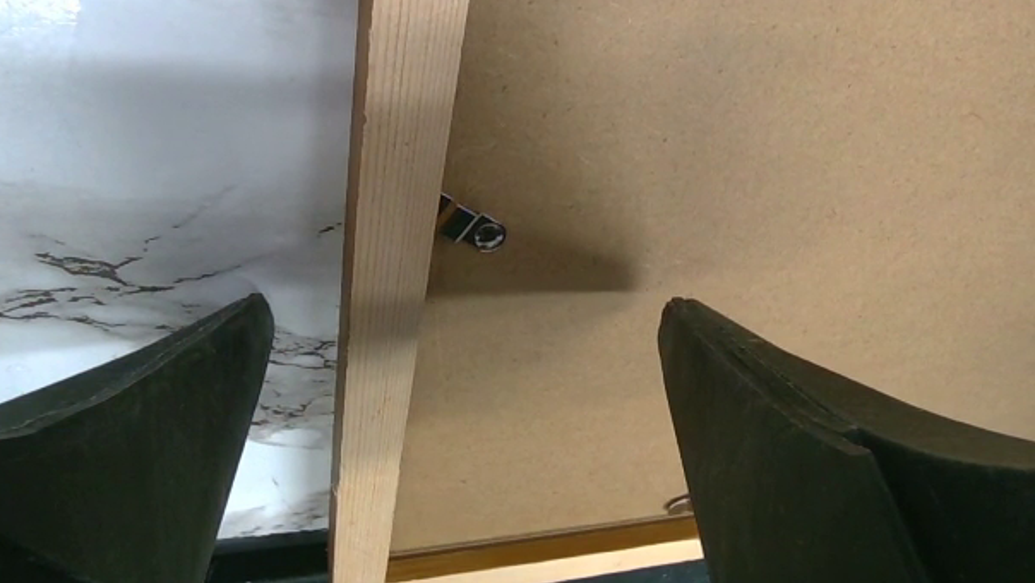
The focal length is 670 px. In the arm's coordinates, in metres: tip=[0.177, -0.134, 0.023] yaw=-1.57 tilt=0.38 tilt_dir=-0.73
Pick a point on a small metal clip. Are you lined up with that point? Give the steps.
Small metal clip: at (478, 228)
Going straight down, the gripper lands at: (459, 293)
Gap right in the image ≈ 0.005 m
Gap up in the image ≈ 0.018 m
Image right, in the arm's axes = (cos(yaw), sin(yaw)) = (cos(-1.57), sin(-1.57)) = (0.001, -1.000)
Image up, in the arm's axes = (-sin(yaw), cos(yaw)) = (1.000, 0.001)
Move = gap right × image right + gap up × image up = 0.005 × (0.001, -1.000) + 0.018 × (1.000, 0.001) = (0.018, -0.005) m
New position = tip + move = (0.177, -0.134) + (0.018, -0.005) = (0.195, -0.139) m
Length of the move = √(0.018² + (-0.005)²) = 0.019 m
Lined up (within 0.02 m)? 0.019 < 0.02, so yes
